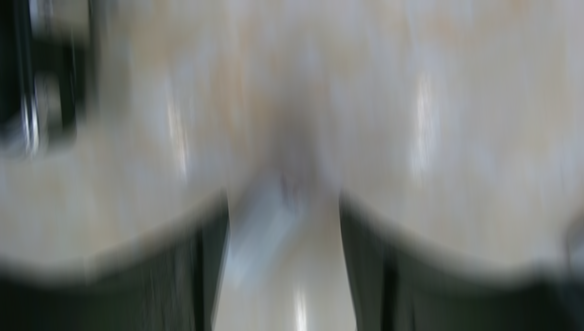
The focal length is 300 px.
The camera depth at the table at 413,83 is 13.4cm.
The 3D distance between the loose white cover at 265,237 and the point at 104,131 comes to 9.5cm.
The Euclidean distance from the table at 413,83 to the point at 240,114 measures 8.1cm.
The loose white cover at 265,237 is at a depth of 15.1cm.
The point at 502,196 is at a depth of 14.7cm.
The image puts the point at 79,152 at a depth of 14.7cm.
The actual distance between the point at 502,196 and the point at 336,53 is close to 10.8cm.
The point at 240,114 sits 14.0cm from the camera.
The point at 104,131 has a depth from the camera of 14.4cm.
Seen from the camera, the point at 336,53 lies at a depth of 13.2cm.
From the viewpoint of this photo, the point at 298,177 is 14.8cm away.
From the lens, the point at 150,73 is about 13.6cm away.
